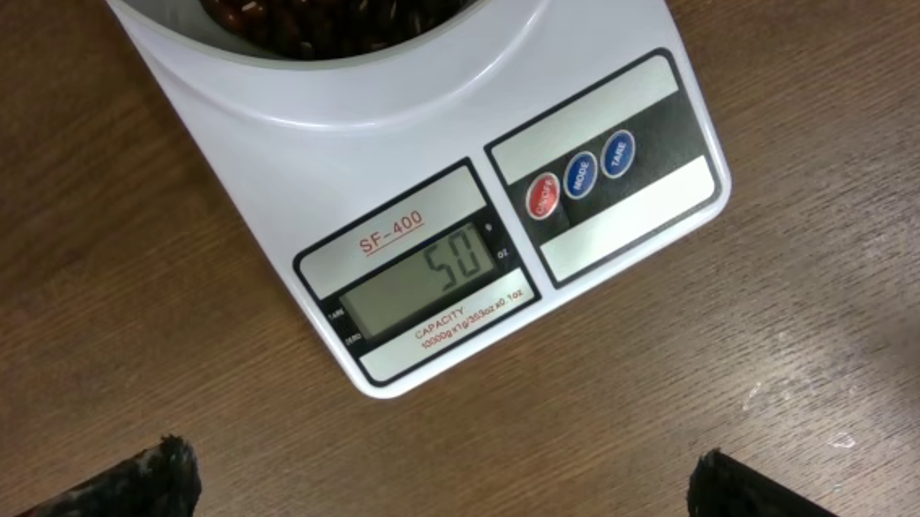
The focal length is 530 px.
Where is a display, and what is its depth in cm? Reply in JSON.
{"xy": [450, 263], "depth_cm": 18.0}
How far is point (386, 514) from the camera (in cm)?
21.4
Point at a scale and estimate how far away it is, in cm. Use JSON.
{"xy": [461, 169], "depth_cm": 17.2}
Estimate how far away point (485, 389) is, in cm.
20.8
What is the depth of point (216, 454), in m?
0.206
